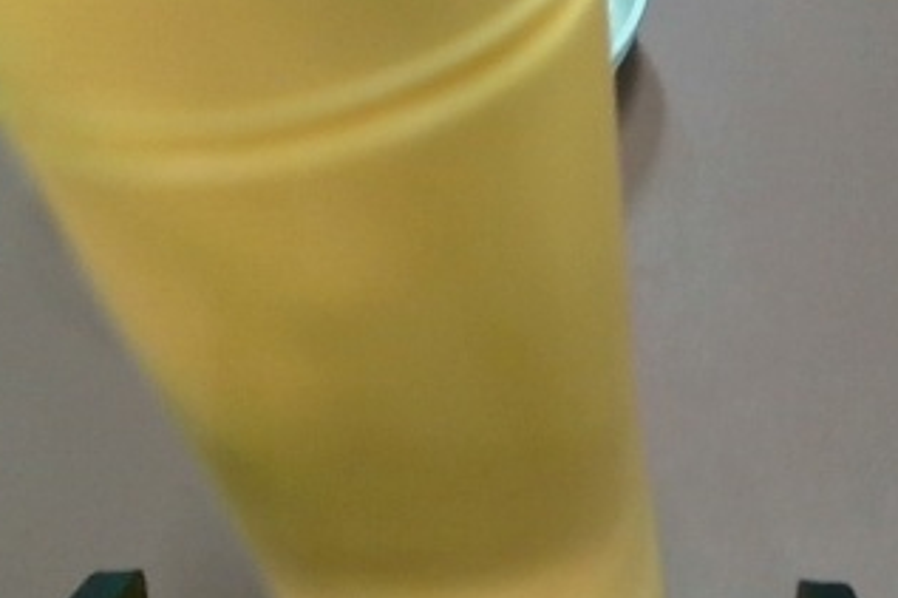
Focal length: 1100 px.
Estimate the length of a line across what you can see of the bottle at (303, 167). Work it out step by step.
True size ≈ 5.5 cm
Edge pixels: (90, 276), (605, 14)
Apparent size = √((605 − 90)² + (276 − 14)²) = 578 px
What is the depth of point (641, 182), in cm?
30.2
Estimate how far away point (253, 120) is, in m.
0.087
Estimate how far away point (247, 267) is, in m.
0.097
